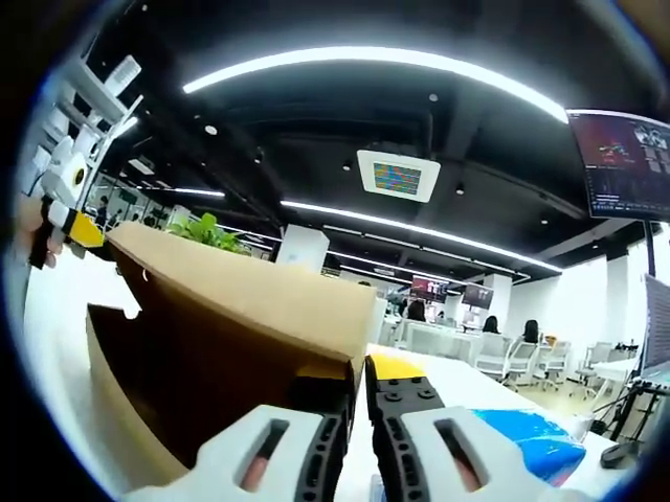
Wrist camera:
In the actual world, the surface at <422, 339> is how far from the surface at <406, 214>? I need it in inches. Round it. Around 116 inches.
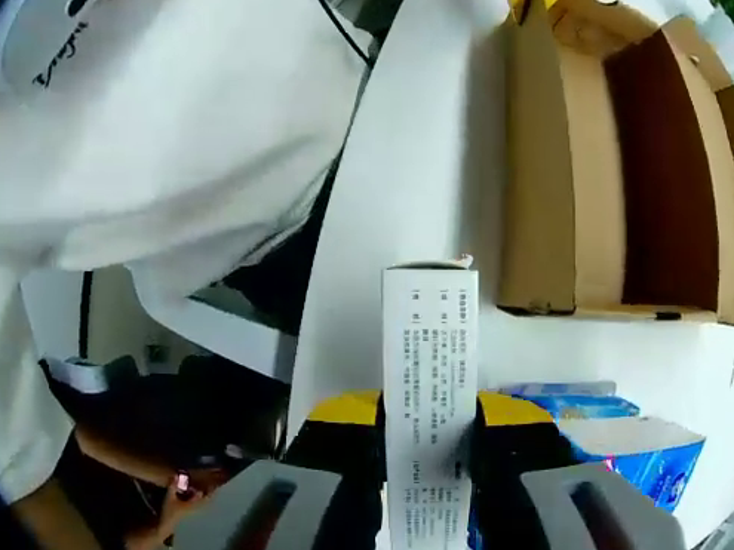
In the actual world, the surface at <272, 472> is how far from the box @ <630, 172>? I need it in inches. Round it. Around 13 inches.
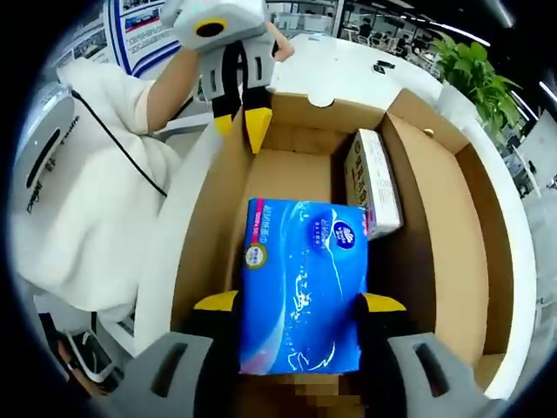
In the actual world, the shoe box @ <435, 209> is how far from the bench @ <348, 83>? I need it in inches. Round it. Around 18 inches.
